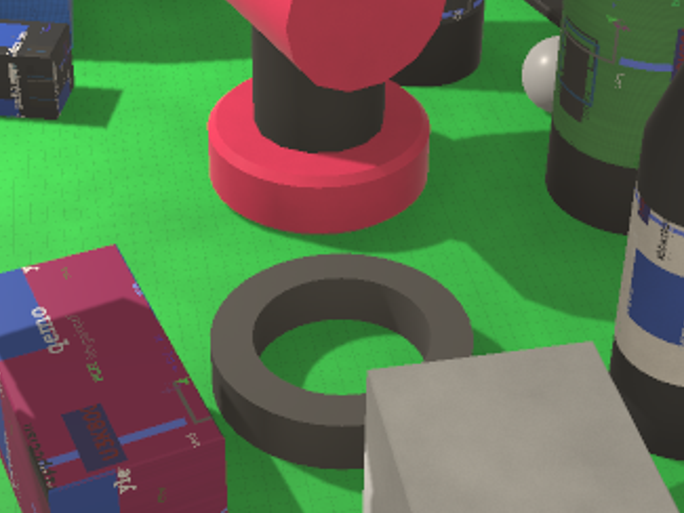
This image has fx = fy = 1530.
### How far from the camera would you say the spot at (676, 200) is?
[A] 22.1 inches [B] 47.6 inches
A

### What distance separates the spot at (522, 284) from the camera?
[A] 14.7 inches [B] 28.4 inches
B

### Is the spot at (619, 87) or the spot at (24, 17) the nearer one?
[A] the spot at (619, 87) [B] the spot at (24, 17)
A

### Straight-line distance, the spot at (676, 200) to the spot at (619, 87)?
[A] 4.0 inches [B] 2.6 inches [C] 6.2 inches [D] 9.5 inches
C

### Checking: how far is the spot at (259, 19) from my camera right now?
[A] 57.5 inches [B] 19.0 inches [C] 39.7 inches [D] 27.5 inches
D

